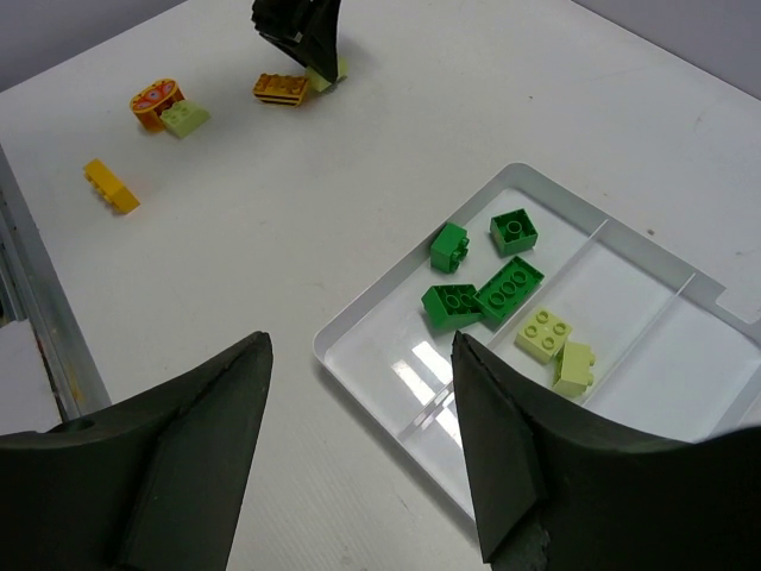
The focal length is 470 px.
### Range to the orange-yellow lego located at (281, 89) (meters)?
Approximately 0.553 meters.

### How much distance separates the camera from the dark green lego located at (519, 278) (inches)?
Approximately 16.1 inches.

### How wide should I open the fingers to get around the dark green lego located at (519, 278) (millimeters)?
Approximately 34 millimeters.

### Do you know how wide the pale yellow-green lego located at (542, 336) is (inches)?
Approximately 1.3 inches.

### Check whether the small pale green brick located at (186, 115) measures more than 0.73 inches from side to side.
Yes.

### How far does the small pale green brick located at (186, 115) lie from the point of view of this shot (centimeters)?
Approximately 55.0 centimeters.

